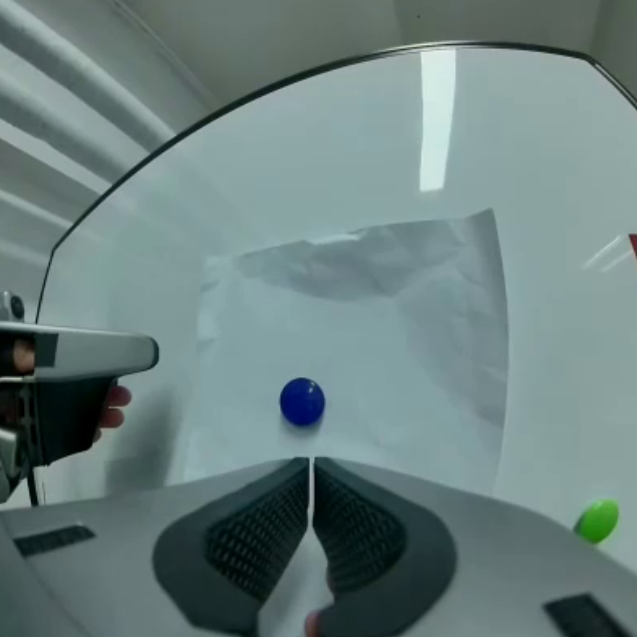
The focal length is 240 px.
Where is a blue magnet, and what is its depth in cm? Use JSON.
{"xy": [302, 402], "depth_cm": 14.0}
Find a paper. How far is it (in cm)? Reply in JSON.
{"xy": [397, 313], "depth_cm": 14.1}
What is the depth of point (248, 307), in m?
0.180
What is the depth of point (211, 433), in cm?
17.1
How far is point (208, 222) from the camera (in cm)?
22.0
